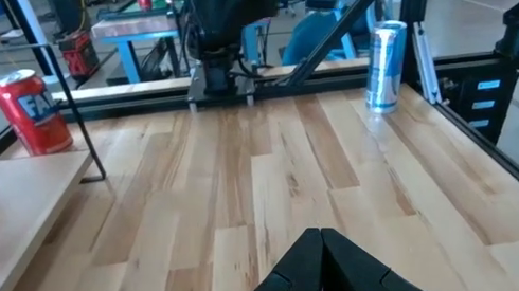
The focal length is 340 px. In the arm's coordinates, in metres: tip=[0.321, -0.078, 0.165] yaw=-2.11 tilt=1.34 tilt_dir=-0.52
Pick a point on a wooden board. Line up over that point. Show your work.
Wooden board: at (4, 212)
Where the gripper would land: below the picture
Gap right in the picture ≈ -0.318 m
Gap up in the picture ≈ 0.199 m
Picture right, in the arm's axes = (cos(yaw), sin(yaw)) = (cos(-2.11), sin(-2.11)) = (-0.513, -0.858)
Picture up, in the arm's axes = (-sin(yaw), cos(yaw)) = (0.858, -0.513)
Move = gap right × picture right + gap up × picture up = -0.318 × (-0.513, -0.858) + 0.199 × (0.858, -0.513) = (0.334, 0.171) m
Target = tip + move = (0.321, -0.078) + (0.334, 0.171) = (0.655, 0.093) m
Length of the move = √(0.334² + 0.171²) = 0.375 m
Lined up to begin with (within 0.02 m)? 0.375 ≥ 0.02, so no
